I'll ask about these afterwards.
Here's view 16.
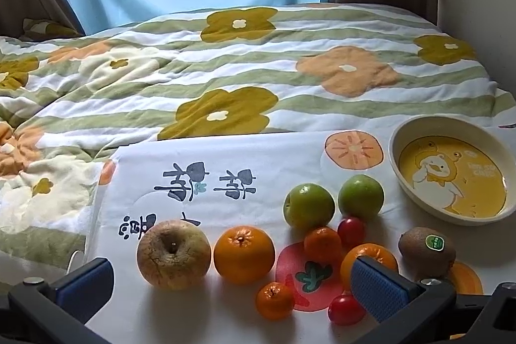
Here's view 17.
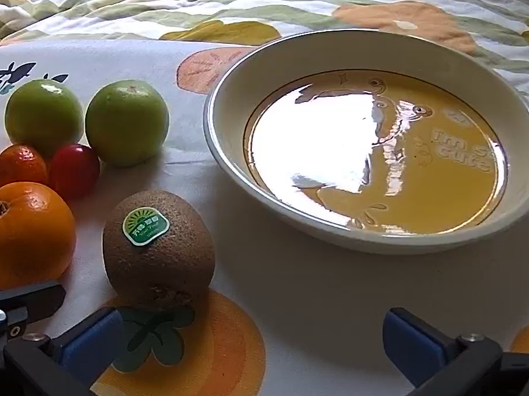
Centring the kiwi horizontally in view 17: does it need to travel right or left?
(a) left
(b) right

(b)

